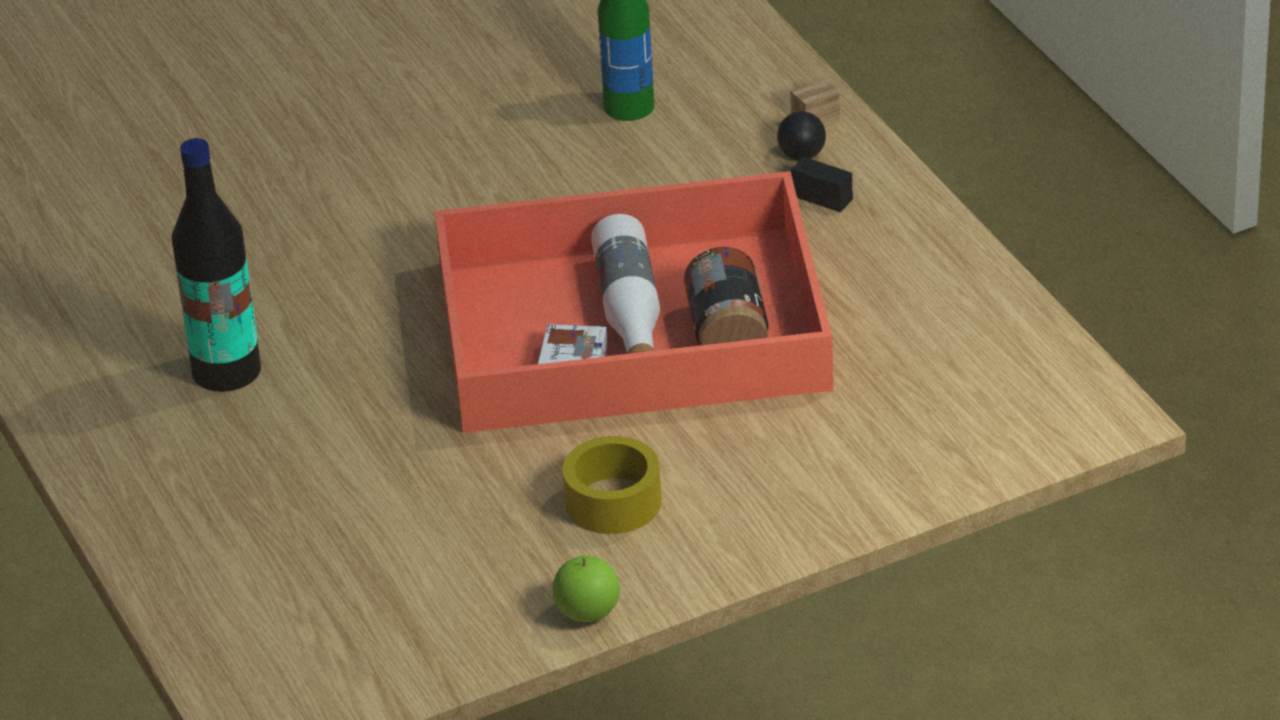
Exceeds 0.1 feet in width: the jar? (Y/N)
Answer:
Y
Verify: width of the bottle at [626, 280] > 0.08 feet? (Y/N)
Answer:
Y
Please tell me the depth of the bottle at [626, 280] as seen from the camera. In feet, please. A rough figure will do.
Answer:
14 feet
